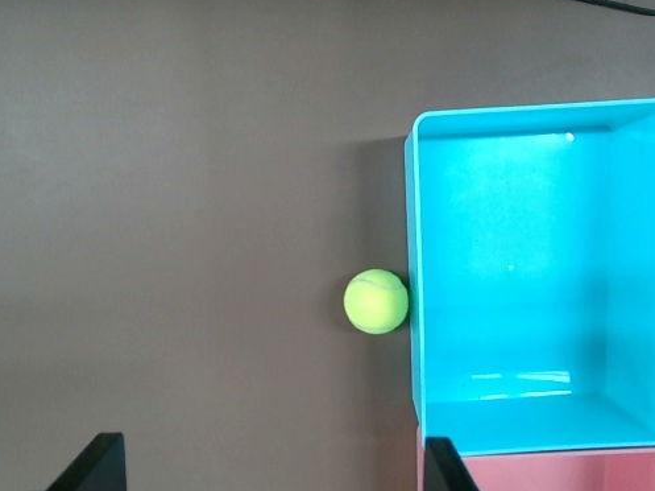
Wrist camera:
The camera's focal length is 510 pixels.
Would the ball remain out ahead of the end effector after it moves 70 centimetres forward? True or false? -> False
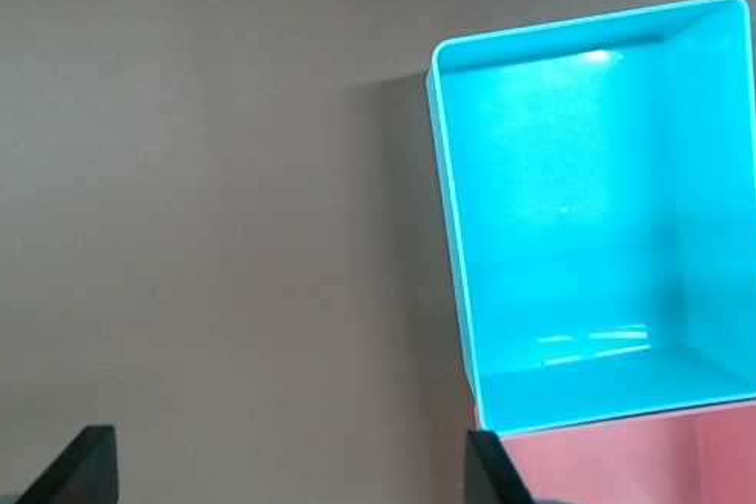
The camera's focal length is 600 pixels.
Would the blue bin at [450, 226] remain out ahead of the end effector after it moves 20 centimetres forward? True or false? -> True
